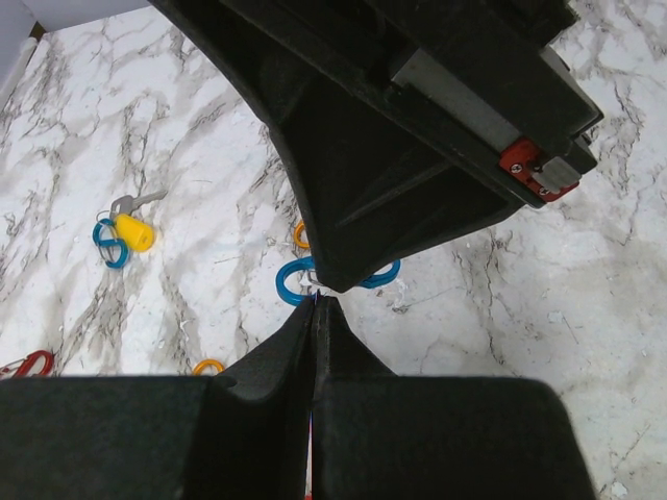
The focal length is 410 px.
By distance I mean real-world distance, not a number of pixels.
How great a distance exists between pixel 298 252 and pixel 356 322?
0.217 feet

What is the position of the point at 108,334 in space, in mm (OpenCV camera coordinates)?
(-165, 57, 293)

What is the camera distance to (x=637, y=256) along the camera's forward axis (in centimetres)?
22.5

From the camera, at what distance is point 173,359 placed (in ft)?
0.887

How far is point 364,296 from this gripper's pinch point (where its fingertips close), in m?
0.110

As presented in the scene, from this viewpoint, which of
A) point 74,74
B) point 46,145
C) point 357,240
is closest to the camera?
point 357,240

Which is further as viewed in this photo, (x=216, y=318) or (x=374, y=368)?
(x=216, y=318)

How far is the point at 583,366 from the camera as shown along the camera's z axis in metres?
0.209

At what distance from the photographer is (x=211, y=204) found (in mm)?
323

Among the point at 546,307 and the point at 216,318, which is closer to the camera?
the point at 546,307

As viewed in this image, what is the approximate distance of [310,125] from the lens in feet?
0.335

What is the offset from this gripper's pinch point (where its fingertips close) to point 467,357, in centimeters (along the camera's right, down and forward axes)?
(7.9, 3.8, 7.6)

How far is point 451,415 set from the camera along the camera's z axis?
0.104ft

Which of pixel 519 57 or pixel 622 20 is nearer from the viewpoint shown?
pixel 519 57

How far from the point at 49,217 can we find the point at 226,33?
374 mm

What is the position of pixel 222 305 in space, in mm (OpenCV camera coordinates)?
(-79, 34, 279)

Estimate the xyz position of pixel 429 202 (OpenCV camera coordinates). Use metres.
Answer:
(0.027, -0.015, 0.120)

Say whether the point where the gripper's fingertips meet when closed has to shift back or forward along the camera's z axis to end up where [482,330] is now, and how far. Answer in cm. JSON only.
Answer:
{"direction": "forward", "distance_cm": 8.0}

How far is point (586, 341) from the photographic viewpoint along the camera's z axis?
0.214 m

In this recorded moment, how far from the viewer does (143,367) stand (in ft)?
0.899

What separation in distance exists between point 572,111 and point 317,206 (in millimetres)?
72

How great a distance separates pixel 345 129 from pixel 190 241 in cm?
24.0

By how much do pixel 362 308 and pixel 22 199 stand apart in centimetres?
35.7

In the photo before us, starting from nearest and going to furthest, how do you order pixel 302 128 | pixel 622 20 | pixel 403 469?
pixel 403 469
pixel 302 128
pixel 622 20

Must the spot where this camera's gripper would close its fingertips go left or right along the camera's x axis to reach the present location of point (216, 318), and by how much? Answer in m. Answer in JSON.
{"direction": "left", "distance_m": 0.075}

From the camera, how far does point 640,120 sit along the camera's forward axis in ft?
0.858

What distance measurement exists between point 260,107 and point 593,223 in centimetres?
22.6
